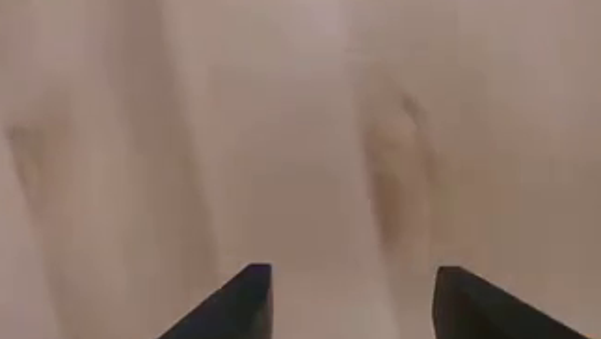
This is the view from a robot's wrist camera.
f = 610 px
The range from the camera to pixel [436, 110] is 5.6 inches.
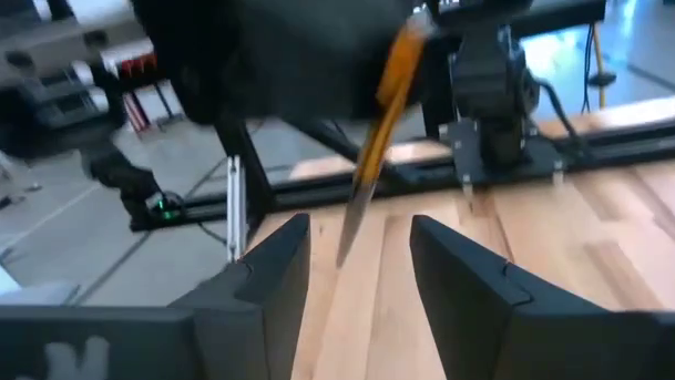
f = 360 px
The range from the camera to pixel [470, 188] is 18.5 inches.
